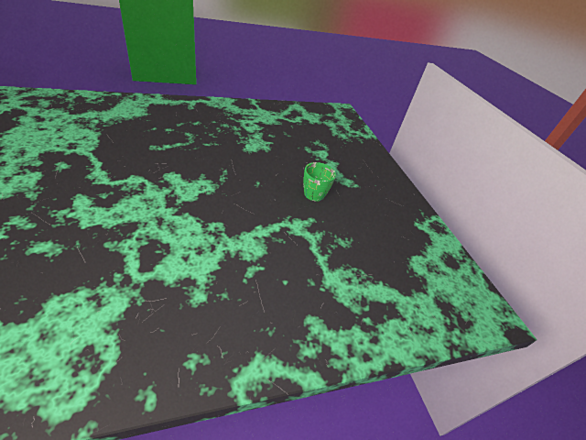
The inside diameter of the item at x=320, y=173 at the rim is 59 millimetres.
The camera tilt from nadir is 47 deg.
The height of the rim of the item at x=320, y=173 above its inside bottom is 56 millimetres.
